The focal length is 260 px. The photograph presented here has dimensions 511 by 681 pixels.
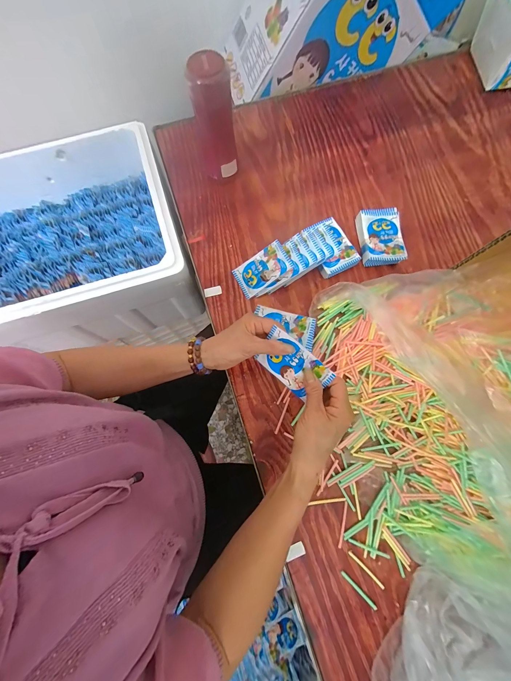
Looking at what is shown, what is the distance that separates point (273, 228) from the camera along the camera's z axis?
0.519 m

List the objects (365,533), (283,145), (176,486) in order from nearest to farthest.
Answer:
(176,486) → (365,533) → (283,145)

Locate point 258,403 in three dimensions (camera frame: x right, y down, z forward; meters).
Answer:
(0.005, 0.107, 0.433)

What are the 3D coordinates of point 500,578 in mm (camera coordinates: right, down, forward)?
(299, 290, 314)

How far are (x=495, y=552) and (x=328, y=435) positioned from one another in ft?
0.949

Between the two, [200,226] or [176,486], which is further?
[200,226]

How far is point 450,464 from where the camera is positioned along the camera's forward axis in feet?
1.269

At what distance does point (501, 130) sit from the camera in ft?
1.910

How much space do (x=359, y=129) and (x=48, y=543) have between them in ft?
2.718

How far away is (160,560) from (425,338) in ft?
1.370

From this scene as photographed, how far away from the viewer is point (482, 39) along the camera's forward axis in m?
0.603

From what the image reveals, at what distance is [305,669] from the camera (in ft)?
2.091

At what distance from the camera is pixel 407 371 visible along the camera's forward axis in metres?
0.409

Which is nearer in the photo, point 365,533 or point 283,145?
point 365,533

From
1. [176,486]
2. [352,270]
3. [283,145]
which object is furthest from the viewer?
[283,145]

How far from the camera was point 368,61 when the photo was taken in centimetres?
61.0

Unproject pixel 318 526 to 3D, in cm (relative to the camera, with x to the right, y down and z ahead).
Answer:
(9.5, 27.9, 38.7)

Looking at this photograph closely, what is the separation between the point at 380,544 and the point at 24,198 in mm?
1058

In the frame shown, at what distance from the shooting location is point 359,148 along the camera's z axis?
0.569 m

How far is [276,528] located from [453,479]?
284 mm

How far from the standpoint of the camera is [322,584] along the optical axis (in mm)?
368

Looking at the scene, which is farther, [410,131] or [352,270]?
[410,131]

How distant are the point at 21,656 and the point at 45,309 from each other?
0.472m
